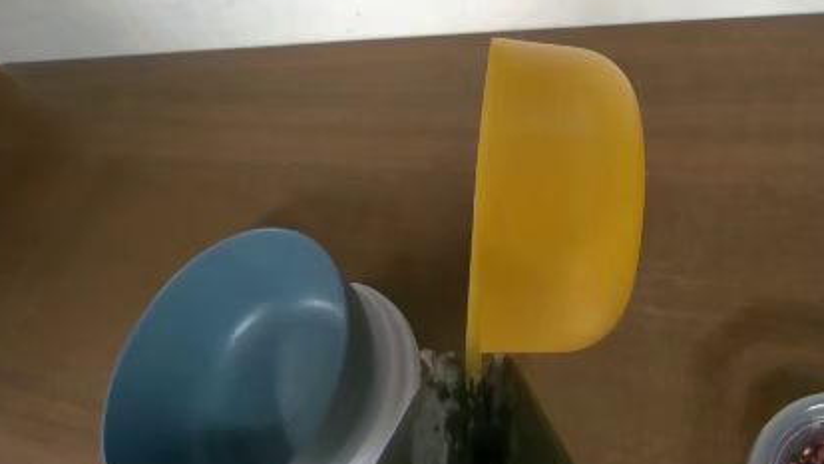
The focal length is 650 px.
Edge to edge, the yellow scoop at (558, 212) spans 2.7 cm.
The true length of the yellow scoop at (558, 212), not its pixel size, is 5.0 cm.
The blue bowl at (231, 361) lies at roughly 43.4 cm from the camera.
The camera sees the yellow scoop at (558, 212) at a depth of 9.7 cm.
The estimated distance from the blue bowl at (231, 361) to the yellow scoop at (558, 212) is 40.5 cm.
